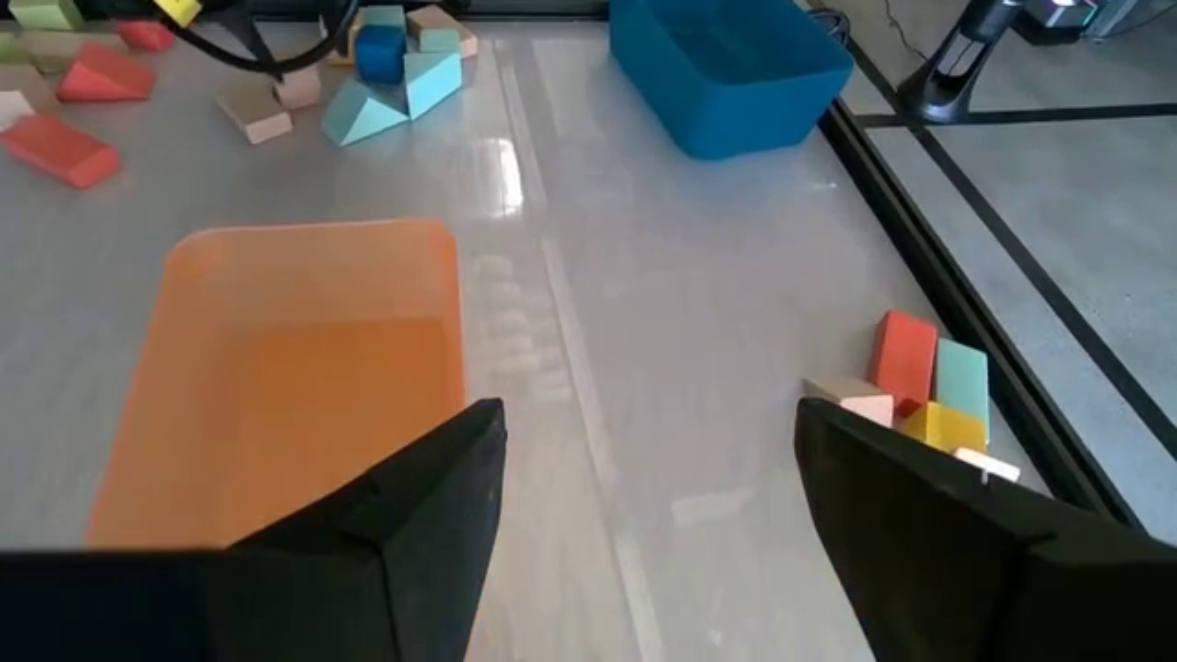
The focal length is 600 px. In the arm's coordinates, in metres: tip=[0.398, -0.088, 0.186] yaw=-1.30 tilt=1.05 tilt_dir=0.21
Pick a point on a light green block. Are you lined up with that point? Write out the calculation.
Light green block: pixel (438, 39)
Spot straight below the gripper: (566, 650)
Offset right in the image ≈ -0.112 m
Offset up in the image ≈ 0.410 m
Image right, in the arm's axes = (cos(yaw), sin(yaw)) = (cos(-1.30), sin(-1.30)) = (0.267, -0.964)
Image up, in the arm's axes = (-sin(yaw), cos(yaw)) = (0.964, 0.267)
Move = offset right × image right + offset up × image up = -0.112 × (0.267, -0.964) + 0.410 × (0.964, 0.267) = (0.365, 0.217) m
Goal = tip + move = (0.398, -0.088) + (0.365, 0.217) = (0.763, 0.129) m
Length of the move = √(0.365² + 0.217²) = 0.425 m
Lined up (within 0.02 m)? 0.425 ≥ 0.02, so no
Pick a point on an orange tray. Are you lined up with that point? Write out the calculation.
Orange tray: pixel (300, 374)
Spot straight below the gripper: (566, 650)
Offset right in the image ≈ -0.142 m
Offset up in the image ≈ 0.124 m
Image right, in the arm's axes = (cos(yaw), sin(yaw)) = (cos(-1.30), sin(-1.30)) = (0.267, -0.964)
Image up, in the arm's axes = (-sin(yaw), cos(yaw)) = (0.964, 0.267)
Move = offset right × image right + offset up × image up = -0.142 × (0.267, -0.964) + 0.124 × (0.964, 0.267) = (0.082, 0.170) m
Goal = tip + move = (0.398, -0.088) + (0.082, 0.170) = (0.480, 0.082) m
Length of the move = √(0.082² + 0.170²) = 0.189 m
Lined up (within 0.02 m)? 0.189 ≥ 0.02, so no
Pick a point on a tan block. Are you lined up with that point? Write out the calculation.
Tan block: pixel (848, 388)
Spot straight below the gripper: (566, 650)
Offset right in the image ≈ 0.145 m
Offset up in the image ≈ 0.124 m
Image right, in the arm's axes = (cos(yaw), sin(yaw)) = (cos(-1.30), sin(-1.30)) = (0.267, -0.964)
Image up, in the arm's axes = (-sin(yaw), cos(yaw)) = (0.964, 0.267)
Move = offset right × image right + offset up × image up = 0.145 × (0.267, -0.964) + 0.124 × (0.964, 0.267) = (0.158, -0.107) m
Goal = tip + move = (0.398, -0.088) + (0.158, -0.107) = (0.556, -0.195) m
Length of the move = √(0.158² + (-0.107)²) = 0.191 m
Lined up (within 0.02 m)? 0.191 ≥ 0.02, so no
